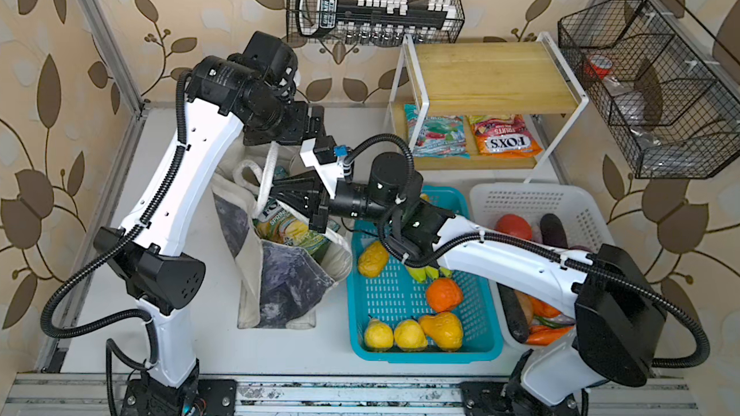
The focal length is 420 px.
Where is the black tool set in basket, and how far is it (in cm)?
(376, 19), 85.2 cm
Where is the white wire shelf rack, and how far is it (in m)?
(460, 101), 0.776 m
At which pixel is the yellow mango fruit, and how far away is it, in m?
(371, 263), 0.872 m
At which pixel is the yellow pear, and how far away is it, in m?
(446, 329), 0.781 m
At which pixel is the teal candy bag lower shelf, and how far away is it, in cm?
(439, 137), 90.2 cm
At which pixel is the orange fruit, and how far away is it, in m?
(444, 295), 0.821 m
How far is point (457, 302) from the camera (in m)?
0.82
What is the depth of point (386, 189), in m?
0.57
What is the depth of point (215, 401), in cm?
75.2
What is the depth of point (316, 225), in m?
0.64
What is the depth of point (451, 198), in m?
0.92
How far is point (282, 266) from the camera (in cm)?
74.9
